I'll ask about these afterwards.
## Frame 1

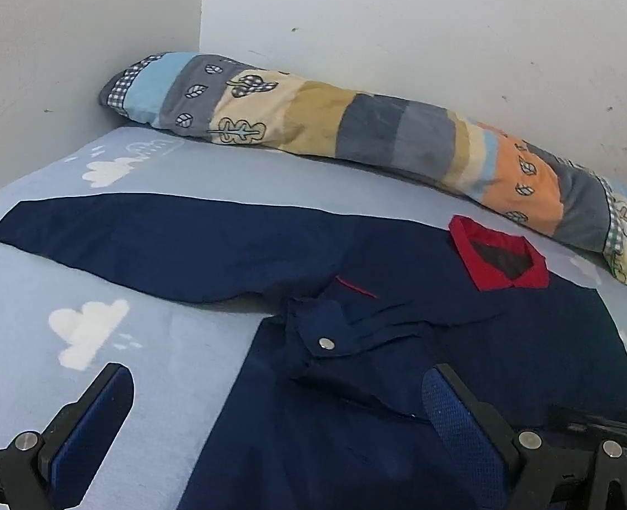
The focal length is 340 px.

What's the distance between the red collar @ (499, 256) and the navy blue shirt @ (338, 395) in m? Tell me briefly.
approx 0.353 metres
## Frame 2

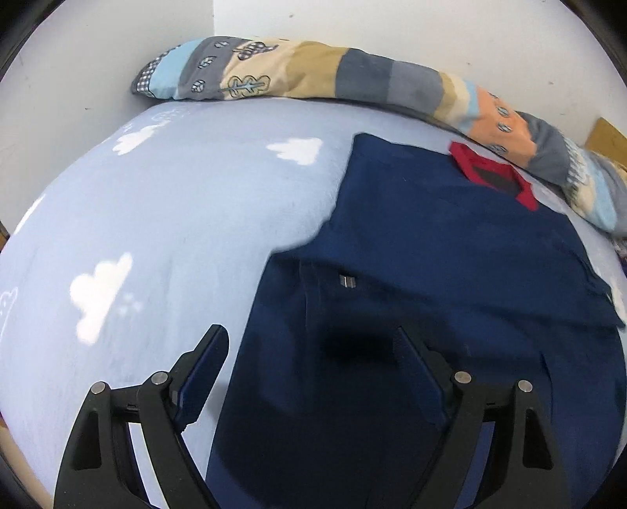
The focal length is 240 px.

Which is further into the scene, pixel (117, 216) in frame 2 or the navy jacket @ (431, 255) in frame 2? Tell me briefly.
The more distant is pixel (117, 216) in frame 2.
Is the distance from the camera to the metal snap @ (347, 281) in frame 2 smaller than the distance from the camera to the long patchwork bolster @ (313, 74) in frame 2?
yes
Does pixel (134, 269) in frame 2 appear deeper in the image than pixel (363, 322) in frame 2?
yes
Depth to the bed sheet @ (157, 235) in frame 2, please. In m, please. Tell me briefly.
It's about 0.189 metres away.
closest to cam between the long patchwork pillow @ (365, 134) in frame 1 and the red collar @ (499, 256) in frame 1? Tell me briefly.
The red collar is closer.
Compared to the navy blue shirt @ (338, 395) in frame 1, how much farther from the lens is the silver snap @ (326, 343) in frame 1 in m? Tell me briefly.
Around 0.041 metres deeper.
